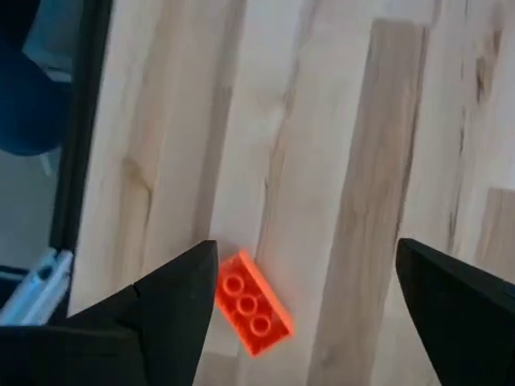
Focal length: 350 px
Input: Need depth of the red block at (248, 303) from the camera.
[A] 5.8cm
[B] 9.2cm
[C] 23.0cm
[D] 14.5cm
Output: [C]
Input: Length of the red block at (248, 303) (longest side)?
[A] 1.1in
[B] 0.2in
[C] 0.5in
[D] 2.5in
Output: [D]
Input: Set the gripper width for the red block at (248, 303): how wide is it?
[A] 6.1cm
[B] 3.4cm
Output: [B]
